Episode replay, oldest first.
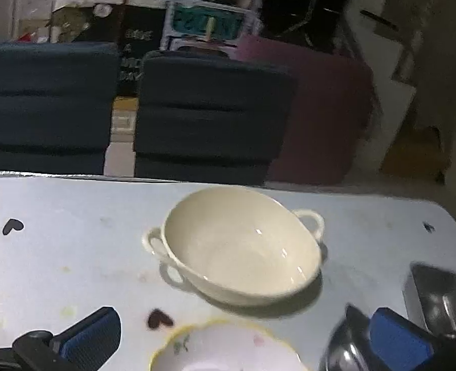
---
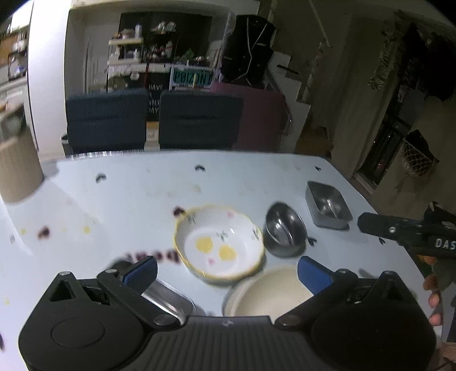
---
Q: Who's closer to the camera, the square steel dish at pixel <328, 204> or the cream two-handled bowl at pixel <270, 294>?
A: Between the square steel dish at pixel <328, 204> and the cream two-handled bowl at pixel <270, 294>, the lens is nearest to the cream two-handled bowl.
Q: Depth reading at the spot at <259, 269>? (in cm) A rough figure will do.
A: The spot at <259, 269> sits 36 centimeters from the camera.
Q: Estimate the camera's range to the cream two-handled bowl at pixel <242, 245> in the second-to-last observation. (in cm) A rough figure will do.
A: Seen from the camera, the cream two-handled bowl at pixel <242, 245> in the second-to-last observation lies at a depth of 49 centimeters.
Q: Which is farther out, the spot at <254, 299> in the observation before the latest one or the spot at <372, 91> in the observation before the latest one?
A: For the spot at <254, 299> in the observation before the latest one versus the spot at <372, 91> in the observation before the latest one, the deeper object is the spot at <372, 91> in the observation before the latest one.
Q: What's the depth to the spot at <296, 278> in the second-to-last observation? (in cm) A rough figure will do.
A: From the lens, the spot at <296, 278> in the second-to-last observation is about 44 centimeters away.
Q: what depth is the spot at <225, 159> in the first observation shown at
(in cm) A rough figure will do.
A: Relative to the camera, the spot at <225, 159> in the first observation shown sits at a depth of 99 centimeters.
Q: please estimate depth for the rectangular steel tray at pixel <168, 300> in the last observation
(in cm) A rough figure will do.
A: The distance between the lens and the rectangular steel tray at pixel <168, 300> in the last observation is 26 centimeters.
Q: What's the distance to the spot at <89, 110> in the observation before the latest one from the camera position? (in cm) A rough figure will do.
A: The camera is separated from the spot at <89, 110> in the observation before the latest one by 83 centimeters.
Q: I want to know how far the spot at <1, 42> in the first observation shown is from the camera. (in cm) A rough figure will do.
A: The range from the camera to the spot at <1, 42> in the first observation shown is 73 centimeters.
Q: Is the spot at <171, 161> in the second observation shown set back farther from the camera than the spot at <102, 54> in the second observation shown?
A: No
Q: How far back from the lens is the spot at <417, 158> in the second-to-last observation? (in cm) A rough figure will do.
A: Looking through the camera, the spot at <417, 158> in the second-to-last observation is about 258 centimeters away.
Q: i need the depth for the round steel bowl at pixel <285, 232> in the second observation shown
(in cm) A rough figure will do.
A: From where the picture was taken, the round steel bowl at pixel <285, 232> in the second observation shown is about 43 centimeters away.
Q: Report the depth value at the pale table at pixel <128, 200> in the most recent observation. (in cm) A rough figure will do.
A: The depth of the pale table at pixel <128, 200> in the most recent observation is 42 centimeters.
